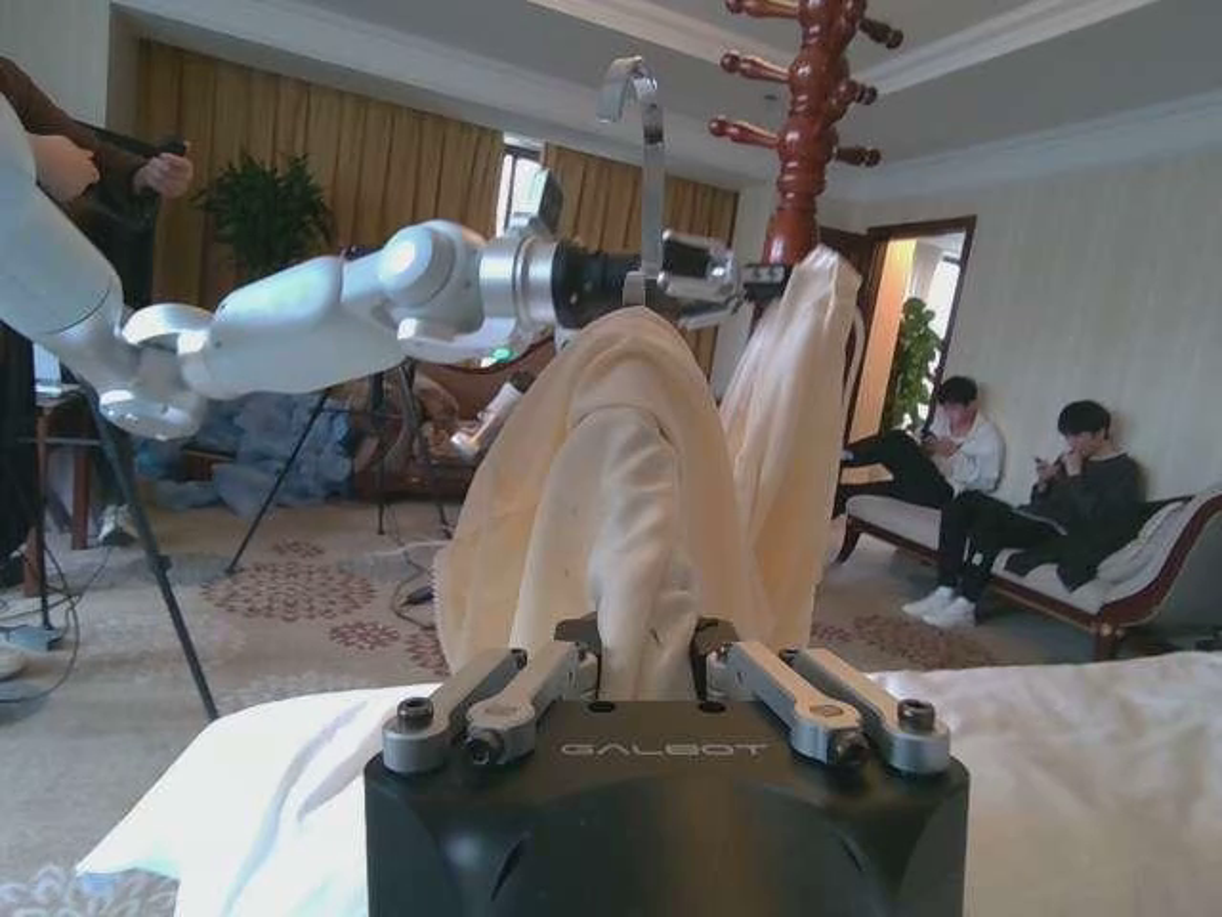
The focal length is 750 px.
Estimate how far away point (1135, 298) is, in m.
3.60
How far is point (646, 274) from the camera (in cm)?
51.4
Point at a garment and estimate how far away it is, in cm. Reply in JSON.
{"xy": [919, 482], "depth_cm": 410.6}
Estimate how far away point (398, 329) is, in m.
0.59
